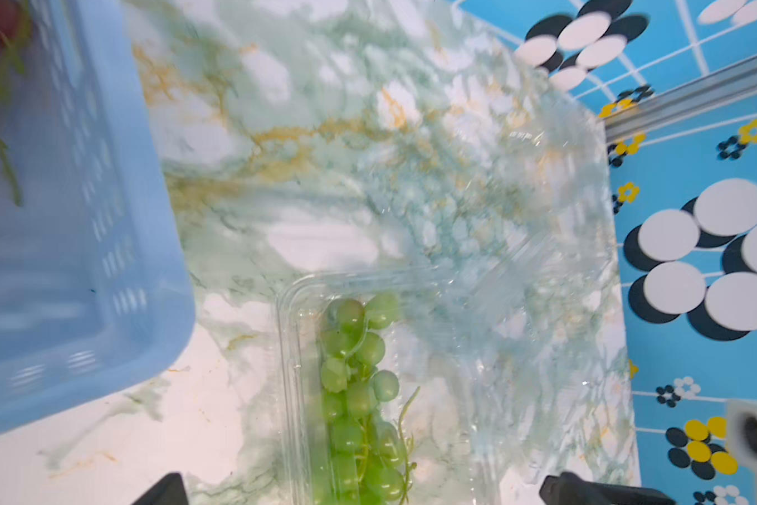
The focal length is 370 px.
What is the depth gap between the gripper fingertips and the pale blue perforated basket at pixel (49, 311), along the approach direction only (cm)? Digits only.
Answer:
7
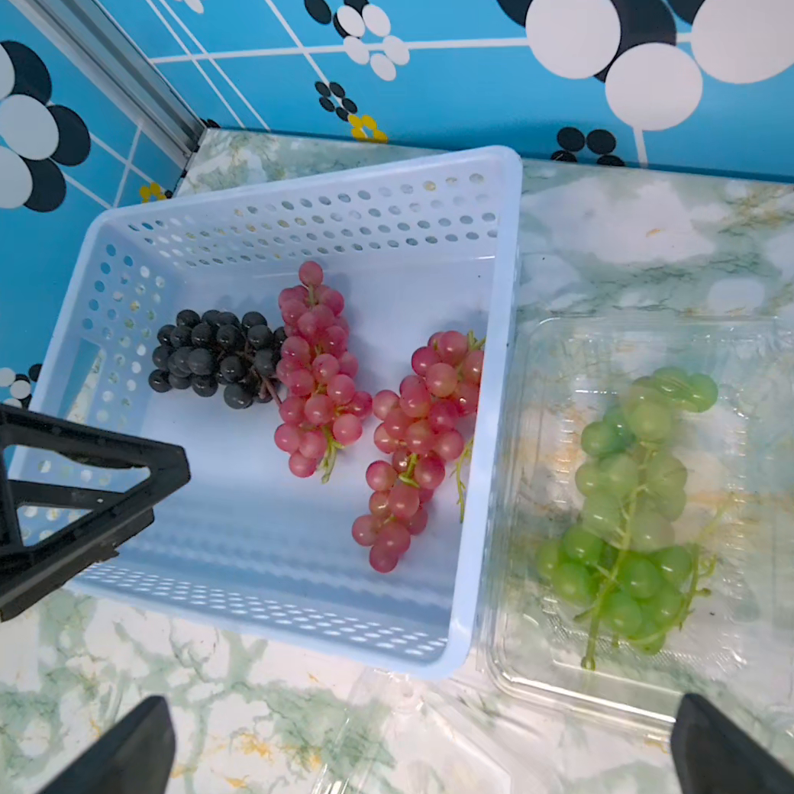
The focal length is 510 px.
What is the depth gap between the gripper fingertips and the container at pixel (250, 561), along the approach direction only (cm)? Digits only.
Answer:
22
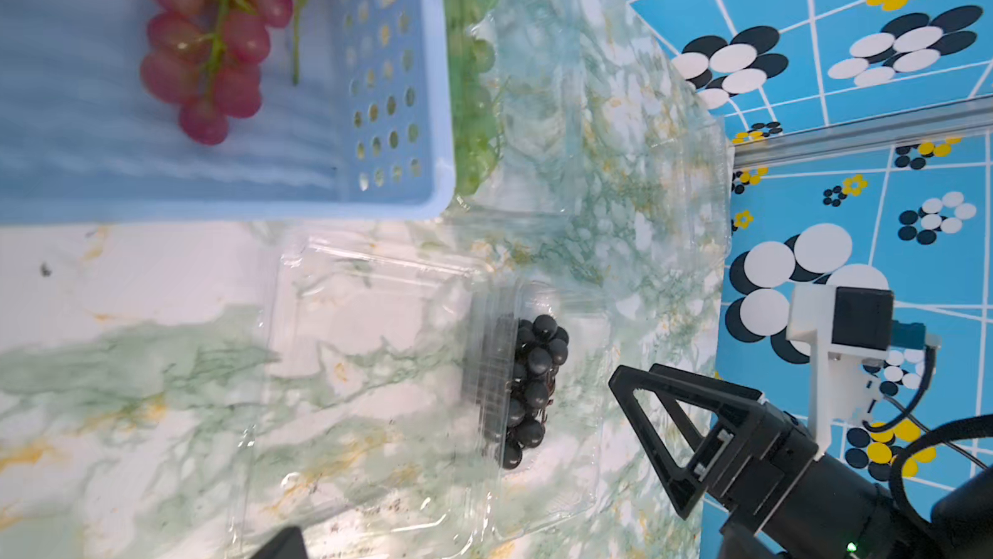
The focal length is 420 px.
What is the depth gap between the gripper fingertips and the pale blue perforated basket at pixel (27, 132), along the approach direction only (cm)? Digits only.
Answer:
11
